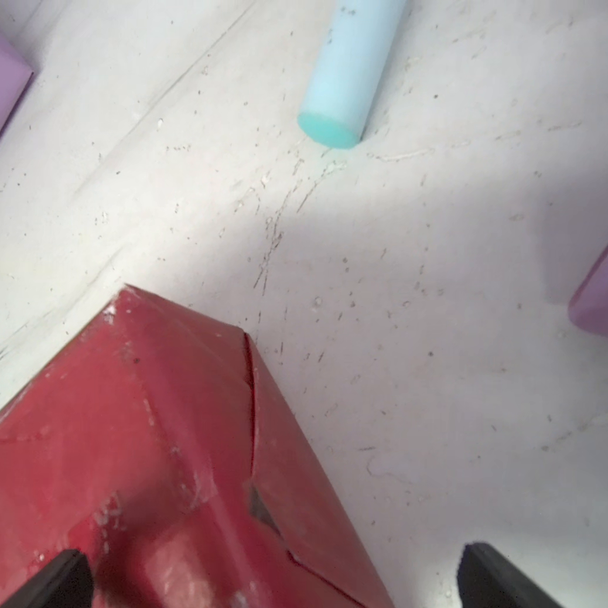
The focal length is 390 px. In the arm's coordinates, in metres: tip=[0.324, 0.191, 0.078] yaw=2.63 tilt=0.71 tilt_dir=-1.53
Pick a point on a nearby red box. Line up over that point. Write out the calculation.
Nearby red box: at (140, 457)
Going straight down, the gripper lands at: (272, 568)
Error right in the picture ≈ -0.028 m
Error up in the picture ≈ 0.024 m
Picture right, in the arm's axes = (cos(yaw), sin(yaw)) = (cos(2.63), sin(2.63)) = (-0.872, 0.490)
Picture up, in the arm's axes = (-sin(yaw), cos(yaw)) = (-0.490, -0.872)
Move = error right * picture right + error up * picture up = -0.028 * (-0.872, 0.490) + 0.024 * (-0.490, -0.872) = (0.013, -0.035) m
Goal = tip + move = (0.324, 0.191) + (0.013, -0.035) = (0.337, 0.156) m
Distance to move = sqrt(0.013^2 + (-0.035)^2) = 0.037 m
Lined up before moving (within 0.02 m)? 0.037 >= 0.02, so no
